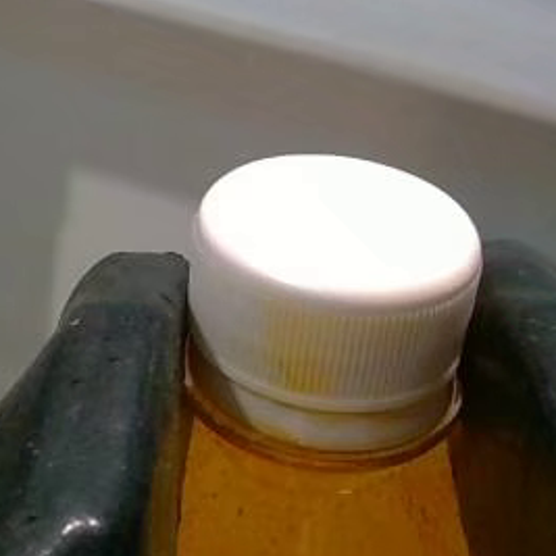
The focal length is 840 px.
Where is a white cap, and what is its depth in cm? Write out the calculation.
Position in the image: (338, 265)
Edge pixels: (190, 280), (465, 325)
Span in the image = √((465 − 190)² + (325 − 280)²) = 279 px
Real span ≈ 2.6 cm
Depth = focal length × real span / span in the image = 840 × 2.6 / 279 = 7.8 cm
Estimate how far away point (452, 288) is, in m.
0.075
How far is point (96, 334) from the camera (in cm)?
7.1
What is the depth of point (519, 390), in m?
0.071
